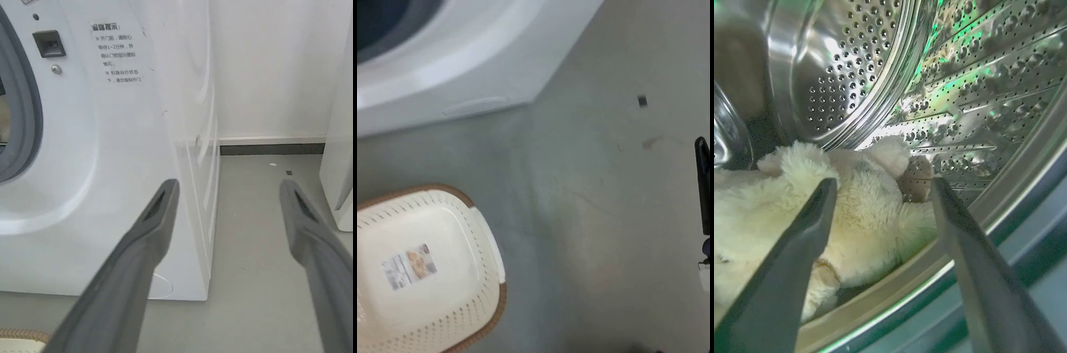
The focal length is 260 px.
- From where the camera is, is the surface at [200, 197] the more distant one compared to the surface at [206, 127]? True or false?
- False
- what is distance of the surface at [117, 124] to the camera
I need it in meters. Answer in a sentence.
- The camera is separated from the surface at [117, 124] by 0.261 meters.
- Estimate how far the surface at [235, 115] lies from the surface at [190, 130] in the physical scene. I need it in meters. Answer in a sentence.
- The distance of the surface at [190, 130] from the surface at [235, 115] is about 0.507 meters.
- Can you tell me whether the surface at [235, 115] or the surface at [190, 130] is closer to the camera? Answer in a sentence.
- Checking the surface at [235, 115] against the surface at [190, 130], the one with less depth is the surface at [190, 130].
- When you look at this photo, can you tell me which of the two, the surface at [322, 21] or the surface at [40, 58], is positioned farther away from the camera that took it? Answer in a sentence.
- Between the surface at [322, 21] and the surface at [40, 58], the one lying at greater depth is the surface at [322, 21].
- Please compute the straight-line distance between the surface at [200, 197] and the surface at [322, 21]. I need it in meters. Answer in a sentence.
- The straight-line distance between the surface at [200, 197] and the surface at [322, 21] is 0.550 meters.
